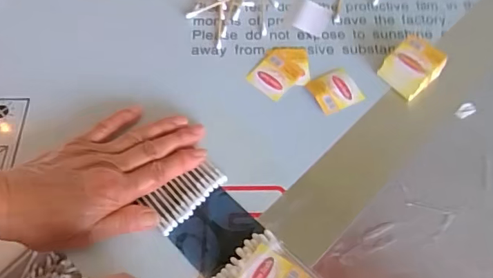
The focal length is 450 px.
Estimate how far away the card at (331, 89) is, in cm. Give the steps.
Endpoints: (322, 74), (346, 108)
Real span ≈ 3.9 cm
Span in pixels = √((346 - 322)² + (108 - 74)²) = 42 px
Distance from the camera = focal length · real span / span in pixels = 450 · 3.9 / 42 = 41.8 cm
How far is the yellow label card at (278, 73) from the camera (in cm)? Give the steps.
Endpoints: (246, 76), (309, 76)
Real span ≈ 6.1 cm
Span in pixels = 309 - 246 = 63 px
Distance from the camera = focal length · real span / span in pixels = 450 · 6.1 / 63 = 43.6 cm
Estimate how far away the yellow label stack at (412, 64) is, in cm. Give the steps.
Endpoints: (432, 44), (393, 88)
Real span ≈ 5.5 cm
Span in pixels = √((432 - 393)² + (88 - 44)²) = 59 px
Distance from the camera = focal length · real span / span in pixels = 450 · 5.5 / 59 = 41.9 cm
